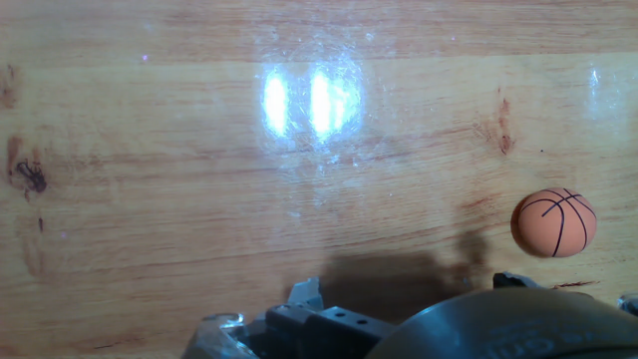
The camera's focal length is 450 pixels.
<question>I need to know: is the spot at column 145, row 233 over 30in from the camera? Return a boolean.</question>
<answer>false</answer>
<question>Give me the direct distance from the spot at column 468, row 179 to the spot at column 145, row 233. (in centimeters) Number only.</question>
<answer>30.9</answer>
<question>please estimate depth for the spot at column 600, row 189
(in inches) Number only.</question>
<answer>16.7</answer>
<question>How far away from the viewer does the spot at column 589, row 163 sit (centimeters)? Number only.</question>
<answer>42.3</answer>
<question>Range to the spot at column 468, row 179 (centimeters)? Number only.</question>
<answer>42.4</answer>
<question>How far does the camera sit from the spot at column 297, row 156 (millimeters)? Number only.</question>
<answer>424</answer>
